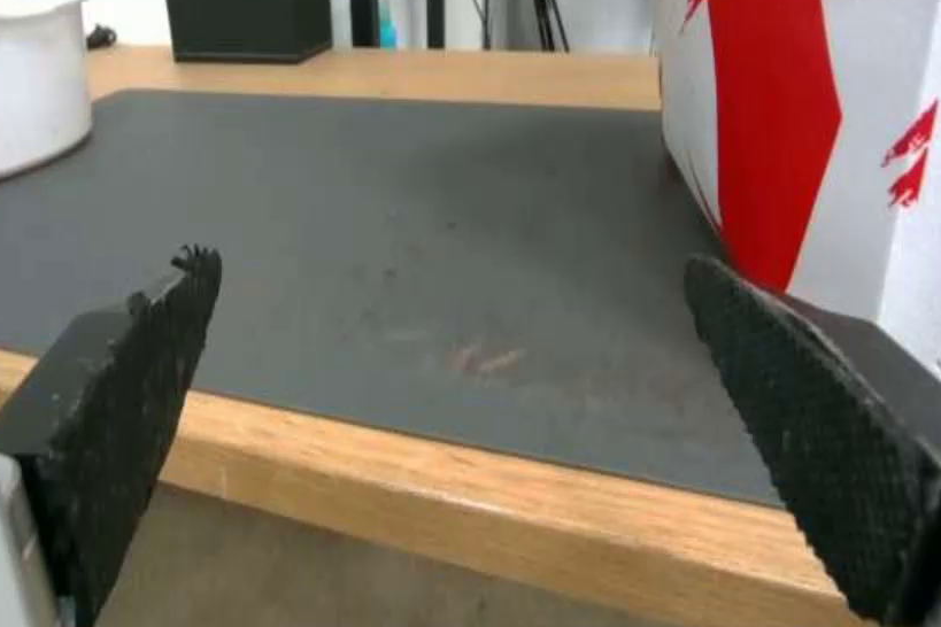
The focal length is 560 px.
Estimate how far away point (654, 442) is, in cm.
21.9
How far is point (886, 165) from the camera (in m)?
0.18
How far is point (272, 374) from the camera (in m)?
0.26
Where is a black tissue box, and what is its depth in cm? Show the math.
Location: (264, 12)
Endpoints: (168, 16), (330, 10)
Size in the image = sqrt((330 - 168)^2 + (16 - 10)^2) = 162 px
Actual size ≈ 23.1 cm
Distance from the camera = focal length * actual size / size in the image = 560 * 23.1 / 162 = 79.9 cm
